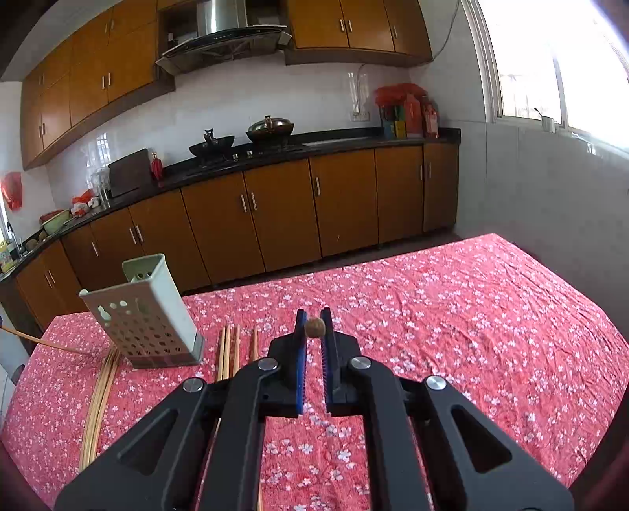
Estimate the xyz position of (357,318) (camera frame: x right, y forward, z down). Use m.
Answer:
(0.059, 0.320, 0.085)

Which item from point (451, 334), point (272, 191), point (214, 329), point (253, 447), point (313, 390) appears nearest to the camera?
point (253, 447)

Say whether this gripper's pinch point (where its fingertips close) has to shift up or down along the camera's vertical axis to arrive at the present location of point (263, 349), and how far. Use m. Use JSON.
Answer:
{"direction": "down", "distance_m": 0.083}

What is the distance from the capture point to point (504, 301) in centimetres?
28.9

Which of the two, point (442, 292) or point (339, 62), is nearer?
point (442, 292)

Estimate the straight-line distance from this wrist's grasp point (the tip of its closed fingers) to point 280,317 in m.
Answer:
0.222

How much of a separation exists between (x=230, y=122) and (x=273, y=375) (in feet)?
6.101

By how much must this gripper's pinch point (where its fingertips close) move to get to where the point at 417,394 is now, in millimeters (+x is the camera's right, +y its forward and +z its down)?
(31, -68, 7)

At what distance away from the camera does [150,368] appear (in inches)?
10.07

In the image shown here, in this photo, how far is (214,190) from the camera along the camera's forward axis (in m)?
1.207

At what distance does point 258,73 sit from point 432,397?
1973 millimetres

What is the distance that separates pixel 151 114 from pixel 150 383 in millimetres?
1929

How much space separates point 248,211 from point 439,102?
1.656 m

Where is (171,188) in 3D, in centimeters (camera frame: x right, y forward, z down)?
(-78.5, 113.6, -37.0)

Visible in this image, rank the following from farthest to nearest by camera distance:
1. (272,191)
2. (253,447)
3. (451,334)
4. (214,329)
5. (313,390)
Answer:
(272,191), (214,329), (451,334), (313,390), (253,447)

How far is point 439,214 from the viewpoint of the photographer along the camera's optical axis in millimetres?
1640

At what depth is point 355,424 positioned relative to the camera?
0.186 metres

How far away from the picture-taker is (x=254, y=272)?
150.1 cm

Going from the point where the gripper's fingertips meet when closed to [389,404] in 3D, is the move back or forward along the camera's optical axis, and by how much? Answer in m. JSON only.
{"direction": "back", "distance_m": 0.076}

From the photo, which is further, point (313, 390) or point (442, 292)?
point (442, 292)

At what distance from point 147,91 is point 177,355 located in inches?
68.46

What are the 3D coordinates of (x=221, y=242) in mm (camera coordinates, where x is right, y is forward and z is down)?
(-545, 1352, -78)

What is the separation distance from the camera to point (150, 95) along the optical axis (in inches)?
45.18

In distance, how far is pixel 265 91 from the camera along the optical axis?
146.8 cm

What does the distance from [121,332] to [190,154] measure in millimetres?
1704

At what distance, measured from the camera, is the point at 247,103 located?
4.847 ft
